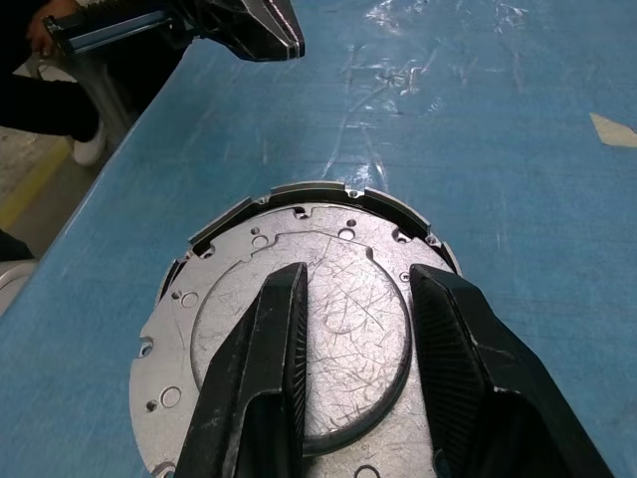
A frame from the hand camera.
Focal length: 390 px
how far away is the spot at pixel [98, 406] from the camera in this shot
approximately 0.137 m
how far away is the spot at pixel [309, 255] from the camera in this shot
approximately 0.107 m
how far away is the spot at pixel [184, 191] from the camera in this shot
approximately 0.201 m
